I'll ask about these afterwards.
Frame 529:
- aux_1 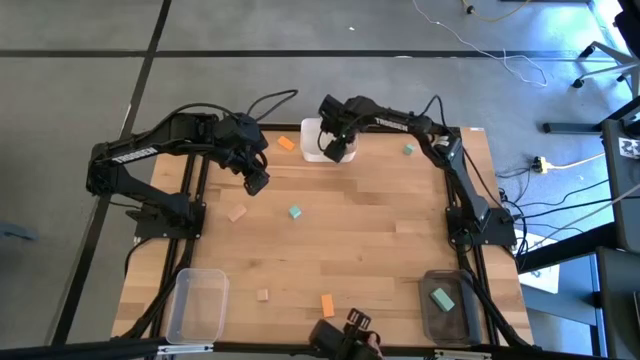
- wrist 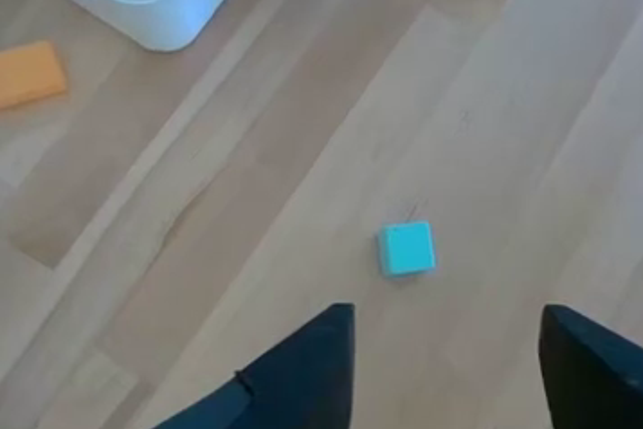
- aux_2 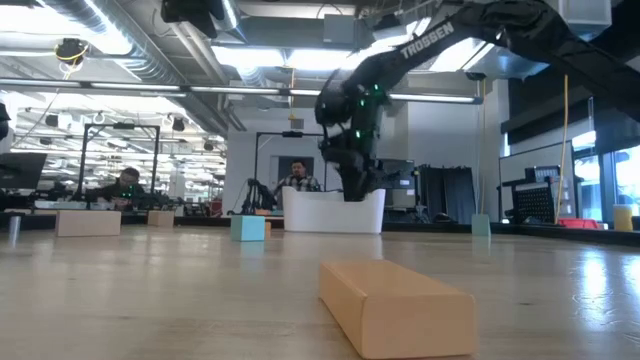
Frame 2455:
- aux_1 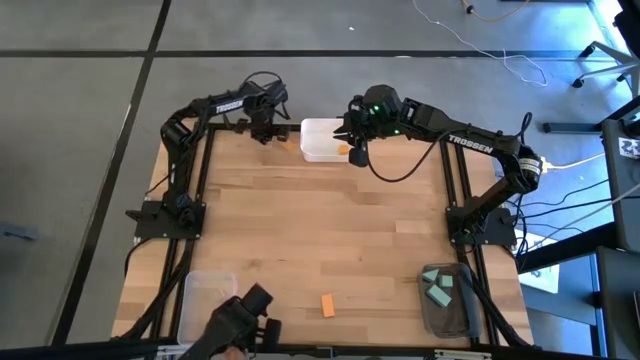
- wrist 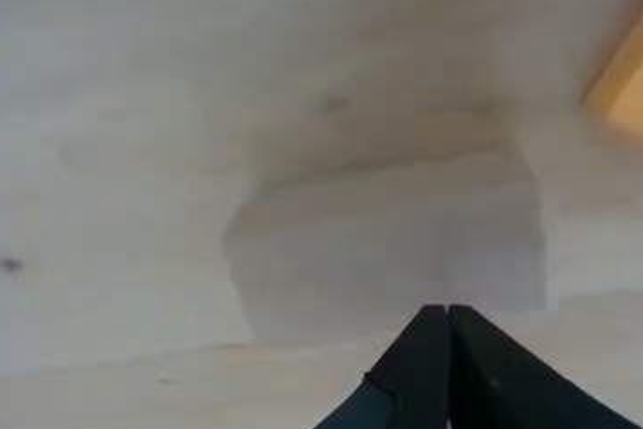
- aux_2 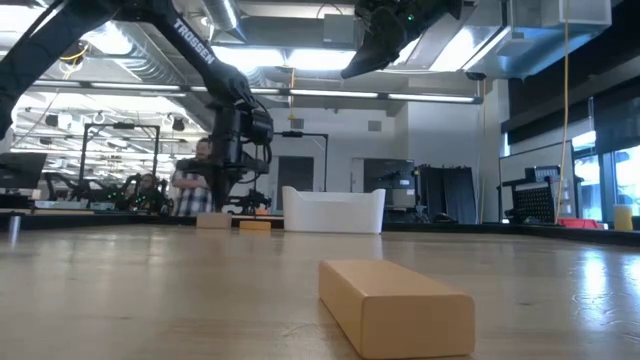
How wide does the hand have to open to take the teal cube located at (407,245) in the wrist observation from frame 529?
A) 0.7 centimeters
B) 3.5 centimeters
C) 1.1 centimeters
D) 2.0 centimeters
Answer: B) 3.5 centimeters
